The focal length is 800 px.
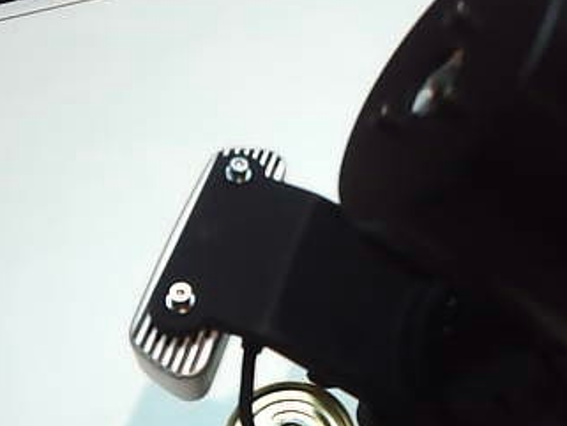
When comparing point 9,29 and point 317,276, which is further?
point 9,29

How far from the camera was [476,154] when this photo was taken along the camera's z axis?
13.1cm

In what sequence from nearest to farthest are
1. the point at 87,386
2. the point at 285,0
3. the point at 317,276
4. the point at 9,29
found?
the point at 317,276 → the point at 87,386 → the point at 9,29 → the point at 285,0

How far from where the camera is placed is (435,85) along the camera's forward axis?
149mm

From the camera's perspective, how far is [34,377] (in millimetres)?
411

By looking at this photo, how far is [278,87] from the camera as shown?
546mm

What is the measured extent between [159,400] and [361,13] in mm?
330

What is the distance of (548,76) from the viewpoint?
0.414 ft

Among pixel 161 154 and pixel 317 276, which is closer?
pixel 317 276

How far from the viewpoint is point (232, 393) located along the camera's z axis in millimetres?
411

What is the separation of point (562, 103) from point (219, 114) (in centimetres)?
41.3

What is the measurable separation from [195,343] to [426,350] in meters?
0.065

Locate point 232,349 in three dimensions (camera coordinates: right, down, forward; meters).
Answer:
(-0.027, 0.072, 0.424)

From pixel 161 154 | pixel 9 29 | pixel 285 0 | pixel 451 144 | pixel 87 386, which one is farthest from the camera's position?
pixel 285 0

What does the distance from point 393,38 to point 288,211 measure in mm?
388

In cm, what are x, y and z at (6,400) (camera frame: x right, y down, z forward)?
(-13.7, 9.3, 40.3)

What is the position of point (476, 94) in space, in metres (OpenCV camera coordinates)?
(0.032, -0.020, 0.135)

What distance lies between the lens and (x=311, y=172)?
50.4cm

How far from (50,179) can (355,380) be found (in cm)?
32.1

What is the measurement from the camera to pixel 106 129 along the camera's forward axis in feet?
1.685

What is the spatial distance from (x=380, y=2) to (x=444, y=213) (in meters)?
0.495

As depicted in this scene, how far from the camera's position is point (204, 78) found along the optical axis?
0.546m

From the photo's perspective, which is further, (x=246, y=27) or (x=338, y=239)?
(x=246, y=27)
